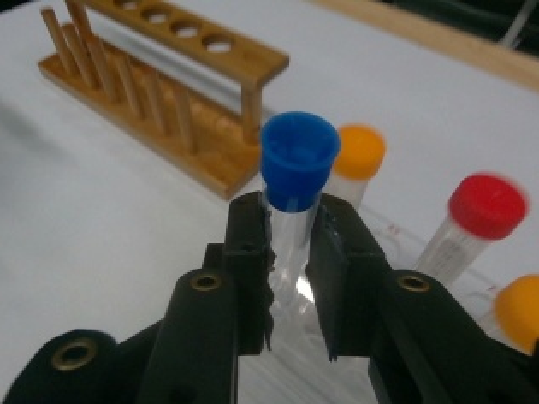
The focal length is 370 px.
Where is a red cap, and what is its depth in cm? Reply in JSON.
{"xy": [486, 204], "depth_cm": 11.5}
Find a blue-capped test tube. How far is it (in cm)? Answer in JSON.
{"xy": [300, 141], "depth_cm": 6.8}
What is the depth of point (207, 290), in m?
0.07
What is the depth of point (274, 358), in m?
0.21
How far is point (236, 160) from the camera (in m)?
0.28
